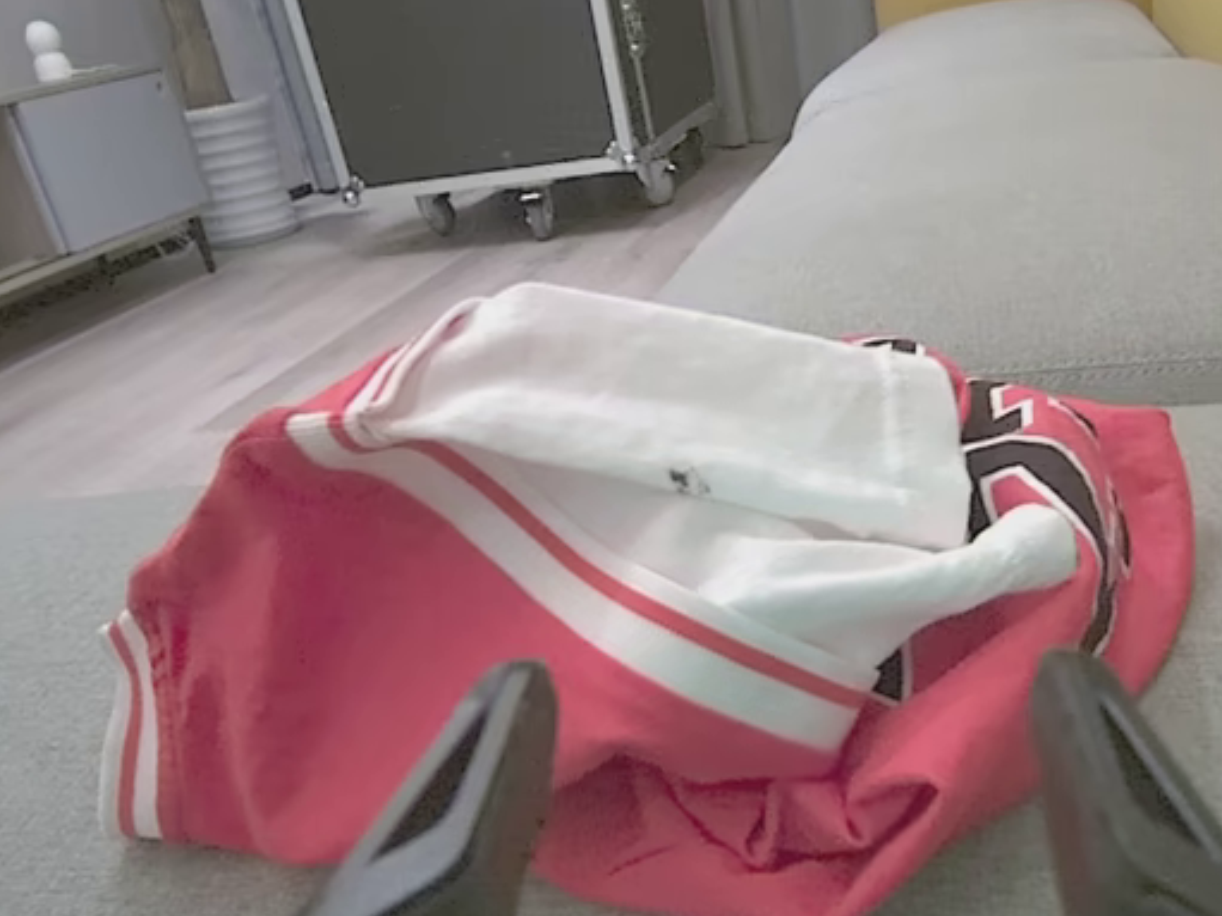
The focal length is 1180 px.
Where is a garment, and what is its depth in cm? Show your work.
Pixel: (747, 520)
Edges: (605, 901), (692, 314)
Size in the image = √((692 − 605)² + (901 − 314)²) = 593 px
Physical size ≈ 12.2 cm
Distance from the camera = focal length × physical size / size in the image = 1180 × 12.2 / 593 = 24.3 cm
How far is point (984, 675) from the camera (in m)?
0.222
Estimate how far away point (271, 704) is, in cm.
24.1
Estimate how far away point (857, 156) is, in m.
1.099
